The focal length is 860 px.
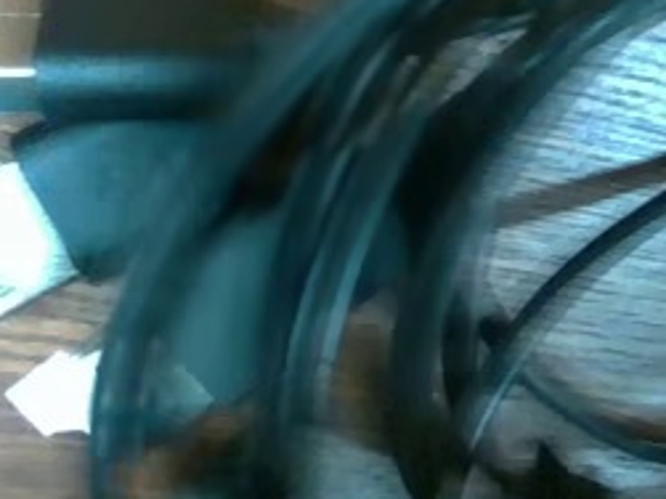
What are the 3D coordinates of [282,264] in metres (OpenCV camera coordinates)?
(-0.004, 0.001, 0.081)

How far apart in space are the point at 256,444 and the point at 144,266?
0.024 metres

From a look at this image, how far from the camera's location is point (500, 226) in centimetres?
9.8

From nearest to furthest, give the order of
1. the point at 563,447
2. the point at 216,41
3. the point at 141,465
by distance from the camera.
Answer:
the point at 216,41, the point at 141,465, the point at 563,447

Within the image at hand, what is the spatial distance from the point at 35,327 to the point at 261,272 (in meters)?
0.025

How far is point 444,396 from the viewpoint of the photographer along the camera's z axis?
3.95 inches

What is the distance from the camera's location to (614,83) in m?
0.095

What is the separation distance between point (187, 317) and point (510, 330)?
4.1 cm

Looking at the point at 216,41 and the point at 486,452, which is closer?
the point at 216,41

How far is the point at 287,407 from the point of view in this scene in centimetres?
8.9

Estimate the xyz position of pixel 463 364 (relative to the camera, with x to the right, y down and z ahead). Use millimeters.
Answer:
(15, 13, 102)

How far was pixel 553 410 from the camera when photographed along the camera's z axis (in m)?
0.110

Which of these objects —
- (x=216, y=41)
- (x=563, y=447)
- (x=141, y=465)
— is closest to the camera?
(x=216, y=41)

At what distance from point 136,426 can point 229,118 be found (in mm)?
34

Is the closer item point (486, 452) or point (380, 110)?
point (380, 110)

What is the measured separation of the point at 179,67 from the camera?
7.1cm

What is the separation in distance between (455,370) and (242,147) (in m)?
0.040

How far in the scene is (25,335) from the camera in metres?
0.089

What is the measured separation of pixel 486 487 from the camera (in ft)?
0.359

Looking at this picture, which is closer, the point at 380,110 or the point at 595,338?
the point at 380,110

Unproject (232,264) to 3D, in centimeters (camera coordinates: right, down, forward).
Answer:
(-0.9, 0.1, 8.1)

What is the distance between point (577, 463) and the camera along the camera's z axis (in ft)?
0.379
